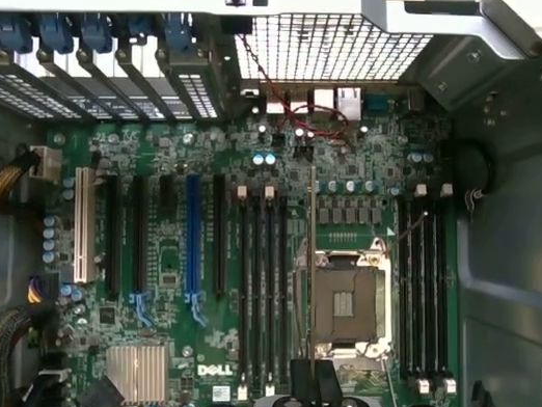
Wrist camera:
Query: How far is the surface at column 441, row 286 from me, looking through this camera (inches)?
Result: Estimated at 12.4 in.
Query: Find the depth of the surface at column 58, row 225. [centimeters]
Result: Its depth is about 32.0 cm.
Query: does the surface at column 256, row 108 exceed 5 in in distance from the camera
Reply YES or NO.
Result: YES
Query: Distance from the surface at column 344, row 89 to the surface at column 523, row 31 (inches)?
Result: Estimated: 5.1 in.
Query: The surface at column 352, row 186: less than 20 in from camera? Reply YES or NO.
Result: YES
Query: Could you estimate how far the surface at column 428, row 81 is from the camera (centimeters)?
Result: Somewhere near 27.3 cm.
